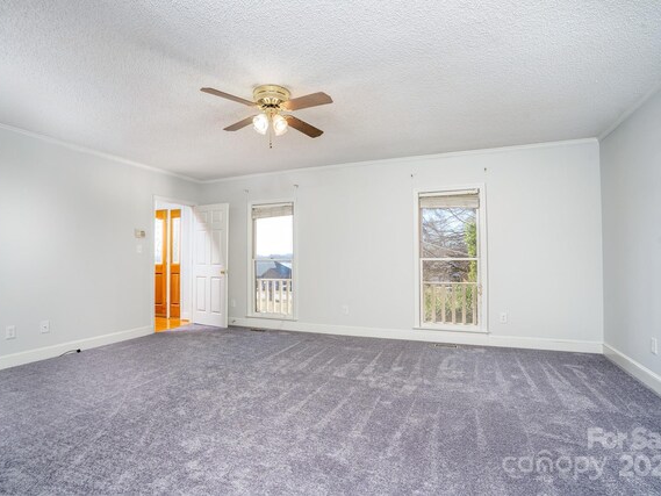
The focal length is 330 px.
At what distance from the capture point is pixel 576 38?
209 centimetres

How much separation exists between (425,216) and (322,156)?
1.73 m

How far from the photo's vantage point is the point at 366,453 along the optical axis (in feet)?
6.28

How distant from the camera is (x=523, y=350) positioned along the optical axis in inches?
157

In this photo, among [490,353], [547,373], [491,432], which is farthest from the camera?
[490,353]

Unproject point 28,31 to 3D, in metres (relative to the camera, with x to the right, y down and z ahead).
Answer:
(-1.86, -1.33, 2.07)

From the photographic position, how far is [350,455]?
6.23ft

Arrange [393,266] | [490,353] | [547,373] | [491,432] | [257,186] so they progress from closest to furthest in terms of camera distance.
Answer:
[491,432] → [547,373] → [490,353] → [393,266] → [257,186]

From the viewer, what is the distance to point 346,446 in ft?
6.53

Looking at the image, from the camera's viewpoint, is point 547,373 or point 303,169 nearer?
point 547,373

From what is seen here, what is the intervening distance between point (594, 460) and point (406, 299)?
2.86 metres

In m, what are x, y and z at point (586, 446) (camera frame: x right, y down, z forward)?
(1.52, 1.18, 1.94)

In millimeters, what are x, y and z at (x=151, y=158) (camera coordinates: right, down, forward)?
(-2514, -1261, 4700)

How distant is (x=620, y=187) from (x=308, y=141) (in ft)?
11.1

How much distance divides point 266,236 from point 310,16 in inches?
161

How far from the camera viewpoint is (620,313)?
336 cm

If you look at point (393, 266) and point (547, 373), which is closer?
point (547, 373)

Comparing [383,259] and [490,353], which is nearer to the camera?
[490,353]

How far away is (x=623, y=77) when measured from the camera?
8.35ft

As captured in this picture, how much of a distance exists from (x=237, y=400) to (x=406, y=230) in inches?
120

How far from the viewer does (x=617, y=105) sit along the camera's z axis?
9.89 ft

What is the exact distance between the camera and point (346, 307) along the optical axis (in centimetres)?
495

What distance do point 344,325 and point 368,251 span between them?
1.17 metres
